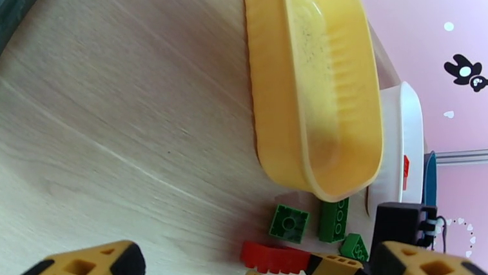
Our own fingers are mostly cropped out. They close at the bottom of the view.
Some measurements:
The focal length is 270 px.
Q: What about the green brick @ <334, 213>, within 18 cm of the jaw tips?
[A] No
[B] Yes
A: A
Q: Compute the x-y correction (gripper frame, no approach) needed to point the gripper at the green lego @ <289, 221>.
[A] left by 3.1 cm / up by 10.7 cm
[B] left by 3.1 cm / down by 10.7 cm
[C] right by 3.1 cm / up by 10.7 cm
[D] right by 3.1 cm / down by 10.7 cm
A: D
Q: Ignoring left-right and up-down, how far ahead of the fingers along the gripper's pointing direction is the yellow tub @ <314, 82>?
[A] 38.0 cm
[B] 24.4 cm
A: B
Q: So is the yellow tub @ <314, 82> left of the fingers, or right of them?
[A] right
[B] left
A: A
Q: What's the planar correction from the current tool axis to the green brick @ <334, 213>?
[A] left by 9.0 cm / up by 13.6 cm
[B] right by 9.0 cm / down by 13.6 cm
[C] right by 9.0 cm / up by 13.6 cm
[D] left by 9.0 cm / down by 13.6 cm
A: B
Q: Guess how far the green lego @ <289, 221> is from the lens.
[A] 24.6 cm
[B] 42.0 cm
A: A
